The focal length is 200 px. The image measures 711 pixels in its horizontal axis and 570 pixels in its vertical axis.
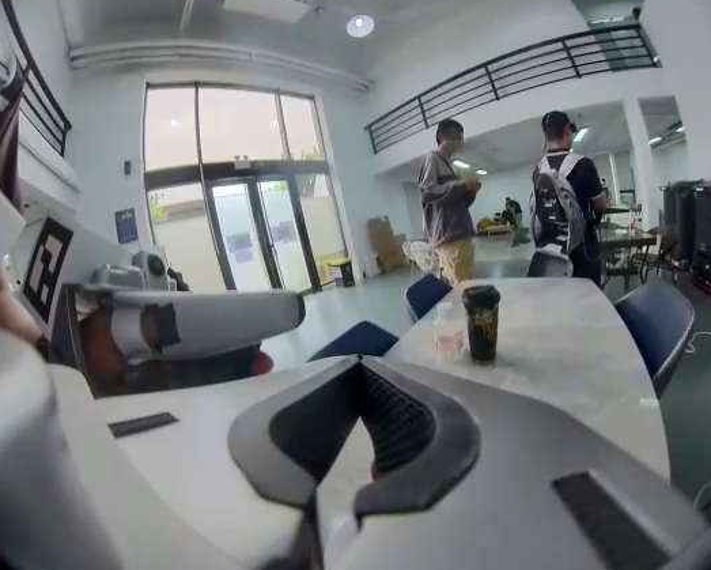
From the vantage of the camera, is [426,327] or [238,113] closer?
[426,327]

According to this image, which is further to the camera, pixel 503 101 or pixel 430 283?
pixel 503 101

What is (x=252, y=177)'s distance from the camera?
3.111 m

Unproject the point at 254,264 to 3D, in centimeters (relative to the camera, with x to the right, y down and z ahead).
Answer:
(-179.2, -33.5, 345.3)

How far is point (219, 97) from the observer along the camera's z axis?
2383 mm

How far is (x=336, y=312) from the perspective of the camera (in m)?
3.220

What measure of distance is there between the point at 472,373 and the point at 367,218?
4.459 metres

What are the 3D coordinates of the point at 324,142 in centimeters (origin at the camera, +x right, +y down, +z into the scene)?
(-70.7, -305.3, 377.4)

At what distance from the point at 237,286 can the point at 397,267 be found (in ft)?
12.328

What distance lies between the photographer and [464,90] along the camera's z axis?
2.442 meters

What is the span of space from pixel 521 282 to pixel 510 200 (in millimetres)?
6060

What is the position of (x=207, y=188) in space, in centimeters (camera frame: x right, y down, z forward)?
(-241.7, -148.6, 268.8)

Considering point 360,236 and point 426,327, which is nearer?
point 426,327

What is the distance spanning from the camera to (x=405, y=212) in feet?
17.445

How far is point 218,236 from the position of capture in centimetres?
296.7

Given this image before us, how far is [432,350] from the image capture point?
578 millimetres

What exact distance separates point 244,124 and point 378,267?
417.5cm

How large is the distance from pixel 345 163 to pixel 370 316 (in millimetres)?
3285

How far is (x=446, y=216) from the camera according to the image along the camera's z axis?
1.391 m

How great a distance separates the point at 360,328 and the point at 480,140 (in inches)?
172.85

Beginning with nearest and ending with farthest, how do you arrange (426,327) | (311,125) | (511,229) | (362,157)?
(426,327), (311,125), (362,157), (511,229)

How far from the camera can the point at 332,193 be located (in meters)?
4.207

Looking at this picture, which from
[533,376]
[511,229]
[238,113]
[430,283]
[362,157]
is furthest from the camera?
[511,229]
